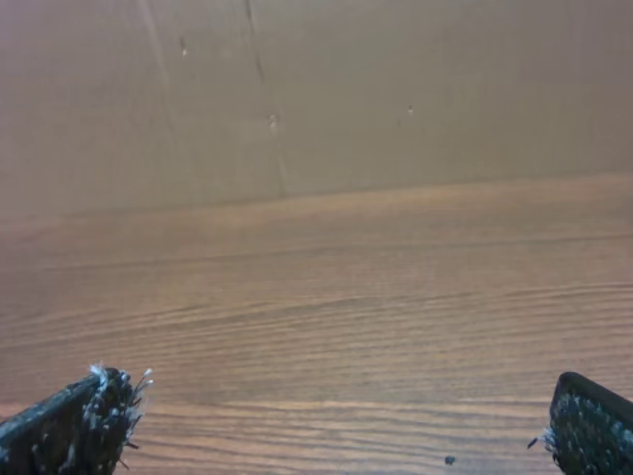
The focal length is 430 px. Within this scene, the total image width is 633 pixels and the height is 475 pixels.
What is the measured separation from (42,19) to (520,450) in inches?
28.53

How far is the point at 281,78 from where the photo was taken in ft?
1.90

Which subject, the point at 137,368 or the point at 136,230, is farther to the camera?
the point at 136,230

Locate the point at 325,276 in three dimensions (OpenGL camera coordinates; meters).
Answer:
(0.010, -0.041, -0.456)

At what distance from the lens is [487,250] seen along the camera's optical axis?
448 mm

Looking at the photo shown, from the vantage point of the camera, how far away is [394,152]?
1.985 feet

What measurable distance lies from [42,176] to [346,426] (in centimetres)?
65.7

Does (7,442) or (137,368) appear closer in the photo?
(7,442)

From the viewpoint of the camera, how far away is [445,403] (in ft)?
0.97

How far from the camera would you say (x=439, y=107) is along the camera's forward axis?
0.57 m

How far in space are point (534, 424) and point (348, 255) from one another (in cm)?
26.3

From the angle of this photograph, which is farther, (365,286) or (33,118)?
(33,118)

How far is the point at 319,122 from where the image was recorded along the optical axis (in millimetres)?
600

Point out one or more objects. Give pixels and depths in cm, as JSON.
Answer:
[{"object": "brown cardboard wall", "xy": [322, 91], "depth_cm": 58.0}]

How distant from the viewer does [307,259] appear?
1.613 ft

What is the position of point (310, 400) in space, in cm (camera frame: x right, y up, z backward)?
(-0.4, -12.1, -31.8)

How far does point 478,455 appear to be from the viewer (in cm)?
25.7

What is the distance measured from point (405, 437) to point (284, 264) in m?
0.26
